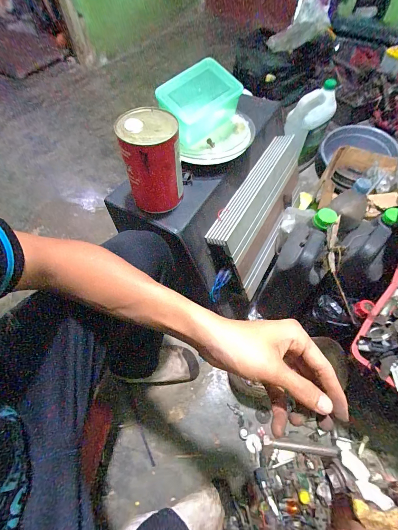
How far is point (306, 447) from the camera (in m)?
0.19
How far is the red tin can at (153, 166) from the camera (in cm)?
47.1
